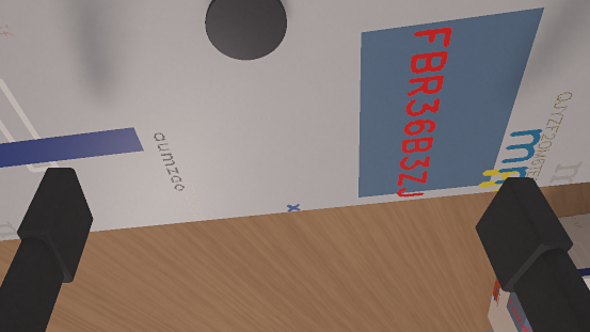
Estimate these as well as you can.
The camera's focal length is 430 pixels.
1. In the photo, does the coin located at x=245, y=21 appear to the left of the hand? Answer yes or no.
yes
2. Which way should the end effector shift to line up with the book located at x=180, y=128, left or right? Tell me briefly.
The book located at x=180, y=128 lies to the gripper's left.
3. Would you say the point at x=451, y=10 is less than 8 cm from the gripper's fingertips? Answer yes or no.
yes
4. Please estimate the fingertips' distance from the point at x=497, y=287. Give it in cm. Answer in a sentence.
The straight-line distance between the gripper tips and the point at x=497, y=287 is 19.6 cm.
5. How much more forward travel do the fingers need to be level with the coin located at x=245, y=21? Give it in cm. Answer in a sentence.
Along the gripper's pointing direction, the coin located at x=245, y=21 lies ahead of the fingertips by 2.1 cm.
